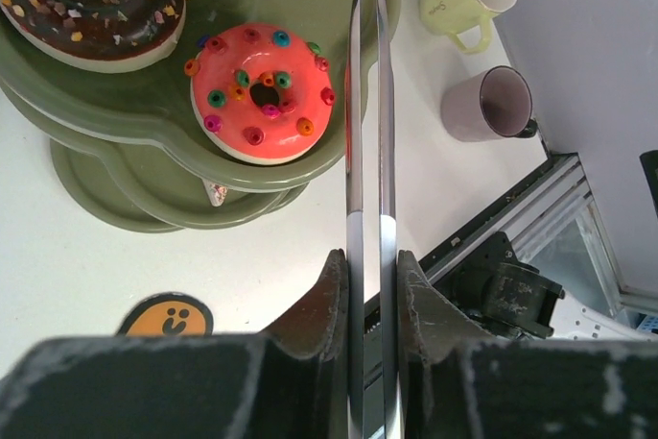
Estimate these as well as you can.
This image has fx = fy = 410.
The estimated depth of the pink sprinkled donut seen at (261, 90) from the camera is 7.6 inches.
The estimated depth of the chocolate donut seen at (103, 23) from the camera is 6.6 inches.
In reality, the pink sprinkled donut seen at (261, 90) is 2.6 inches wide.
